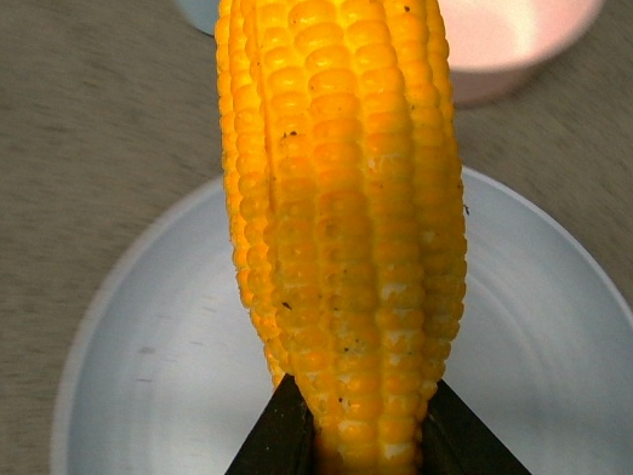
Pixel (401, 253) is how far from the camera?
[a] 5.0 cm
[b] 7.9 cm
b

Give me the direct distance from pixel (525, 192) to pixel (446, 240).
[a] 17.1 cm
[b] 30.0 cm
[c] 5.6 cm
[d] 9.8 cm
a

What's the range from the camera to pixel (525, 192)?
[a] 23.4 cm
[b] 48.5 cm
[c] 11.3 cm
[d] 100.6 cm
a

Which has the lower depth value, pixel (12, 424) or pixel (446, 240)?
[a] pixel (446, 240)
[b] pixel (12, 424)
a

